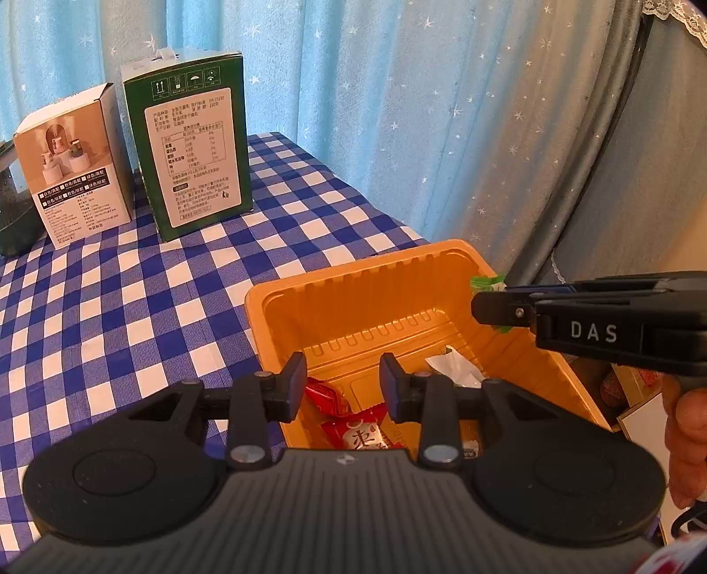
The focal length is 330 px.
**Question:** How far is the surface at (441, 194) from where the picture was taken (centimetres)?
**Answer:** 92.9 cm.

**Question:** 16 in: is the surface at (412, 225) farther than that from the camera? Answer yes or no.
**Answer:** Yes.

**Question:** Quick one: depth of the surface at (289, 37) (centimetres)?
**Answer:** 48.2 cm.

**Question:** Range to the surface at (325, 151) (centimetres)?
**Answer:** 75.3 cm.

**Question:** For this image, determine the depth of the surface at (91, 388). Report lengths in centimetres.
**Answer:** 22.2 cm.

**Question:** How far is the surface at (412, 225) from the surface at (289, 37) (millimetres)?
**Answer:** 601 mm.

